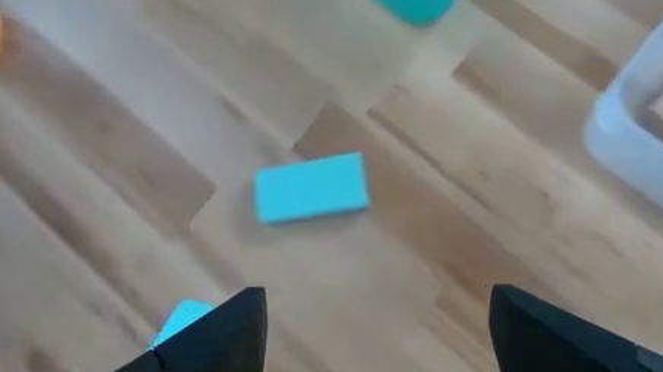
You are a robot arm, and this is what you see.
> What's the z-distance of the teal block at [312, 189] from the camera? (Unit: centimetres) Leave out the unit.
27.5
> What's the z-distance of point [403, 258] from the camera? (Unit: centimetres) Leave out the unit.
27.6
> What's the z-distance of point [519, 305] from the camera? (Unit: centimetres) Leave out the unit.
9.1
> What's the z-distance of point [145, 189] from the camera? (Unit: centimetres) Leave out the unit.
30.5
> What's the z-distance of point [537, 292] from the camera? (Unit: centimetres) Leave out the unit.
26.3
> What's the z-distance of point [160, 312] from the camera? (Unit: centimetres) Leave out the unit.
28.9
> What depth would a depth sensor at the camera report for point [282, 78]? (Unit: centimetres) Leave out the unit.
30.7
